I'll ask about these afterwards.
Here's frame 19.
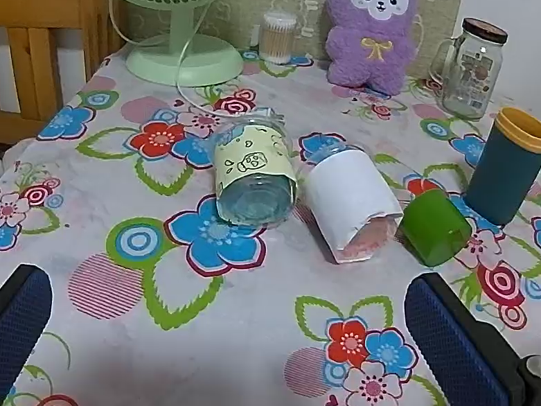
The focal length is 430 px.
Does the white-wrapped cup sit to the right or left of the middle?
right
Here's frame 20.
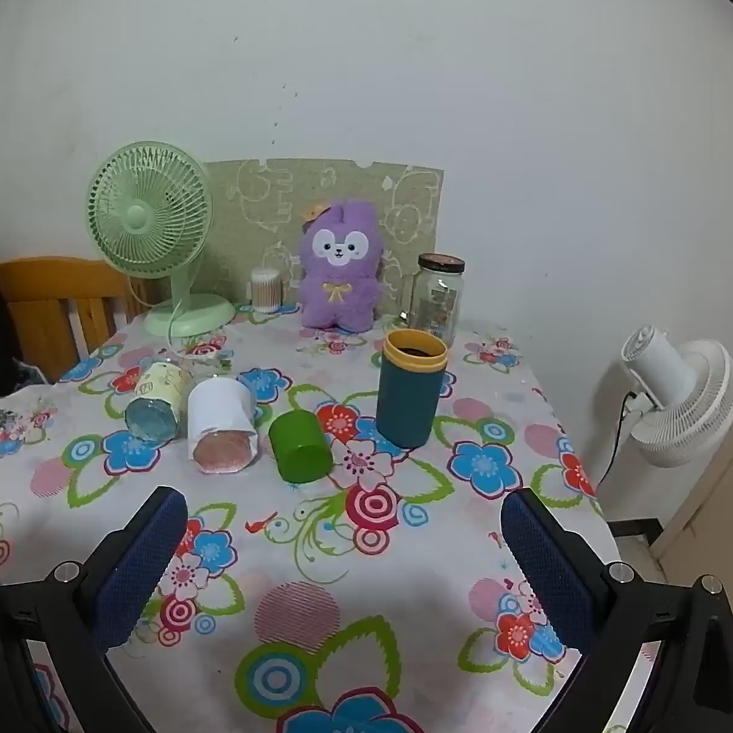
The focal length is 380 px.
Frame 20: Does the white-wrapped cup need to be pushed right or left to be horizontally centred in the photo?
right
